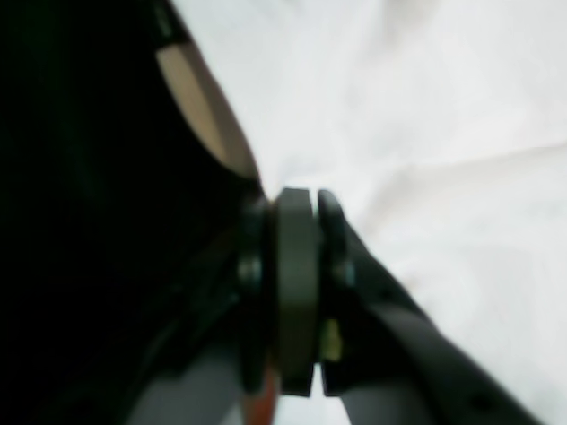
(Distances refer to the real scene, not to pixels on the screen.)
A straight line from the spot at pixel column 544, row 378 to the spot at pixel column 204, row 314 would be 12.1 cm long.
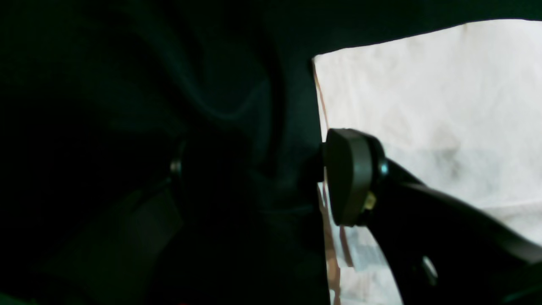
A straight line from the spot at pixel column 118, row 69 to the spot at pixel column 398, row 90 would be 21.2 cm long.
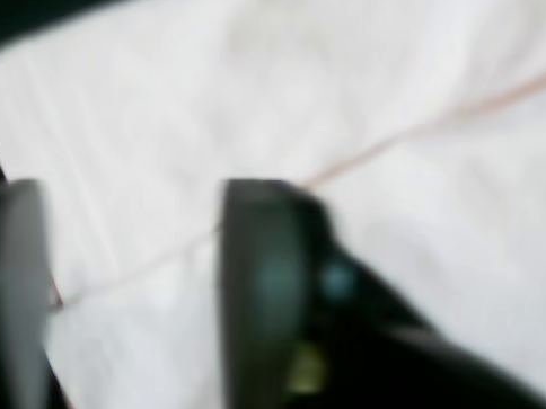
A straight line from the spot at pixel column 274, row 11 to the spot at pixel column 173, row 354 would be 11.9 cm long.
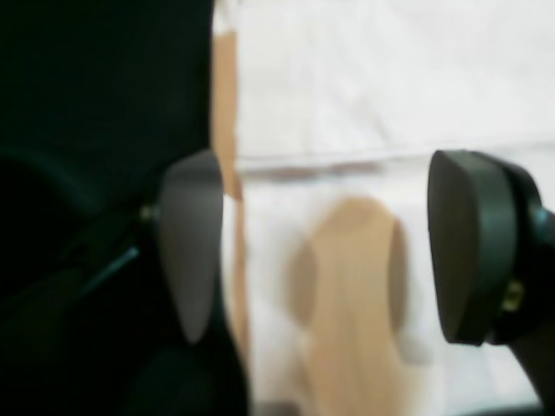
A straight line from the spot at pixel column 208, row 112 to the spot at pixel column 237, row 254 would be 4.7 cm long.
